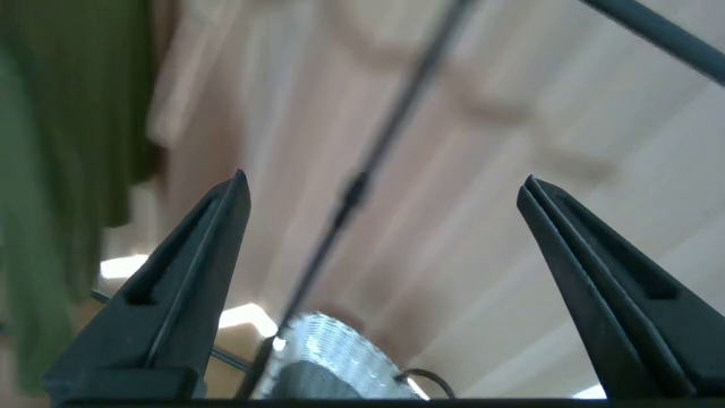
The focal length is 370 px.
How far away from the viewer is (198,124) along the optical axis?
0.641m

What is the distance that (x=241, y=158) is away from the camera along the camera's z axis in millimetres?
677

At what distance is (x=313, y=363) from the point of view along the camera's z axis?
720 millimetres

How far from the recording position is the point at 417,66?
51.5 centimetres

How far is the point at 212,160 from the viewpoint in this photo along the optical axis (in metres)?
0.693

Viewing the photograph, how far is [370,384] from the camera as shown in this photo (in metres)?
0.680

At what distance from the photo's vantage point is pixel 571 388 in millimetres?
867

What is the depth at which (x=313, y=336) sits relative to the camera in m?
0.693
